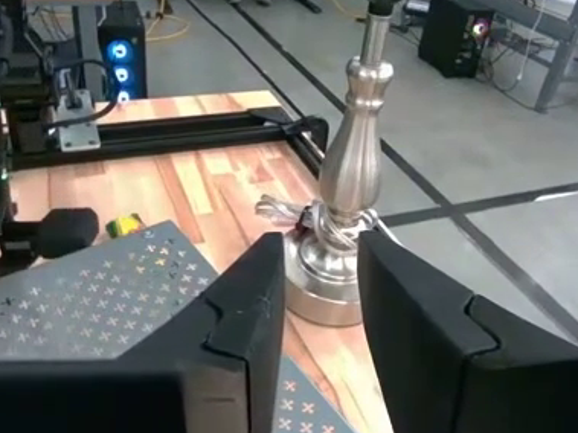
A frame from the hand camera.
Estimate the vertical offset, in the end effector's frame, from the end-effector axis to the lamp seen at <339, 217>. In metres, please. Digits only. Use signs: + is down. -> 0.149
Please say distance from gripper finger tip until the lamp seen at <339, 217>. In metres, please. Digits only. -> 0.371
